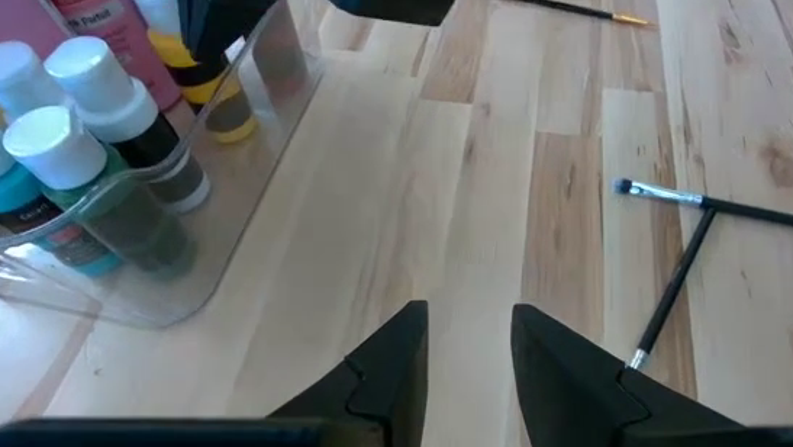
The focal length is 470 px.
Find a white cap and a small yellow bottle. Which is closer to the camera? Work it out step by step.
White cap: pixel (50, 144), depth ≈ 17.8 cm
Small yellow bottle: pixel (199, 74), depth ≈ 26.7 cm
Depths: 17.8 < 26.7
Closer to the camera: white cap
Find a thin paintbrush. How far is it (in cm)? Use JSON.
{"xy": [571, 9], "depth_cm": 37.5}
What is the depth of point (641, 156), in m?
0.297
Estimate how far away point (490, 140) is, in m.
0.308
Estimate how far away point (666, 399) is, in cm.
6.4
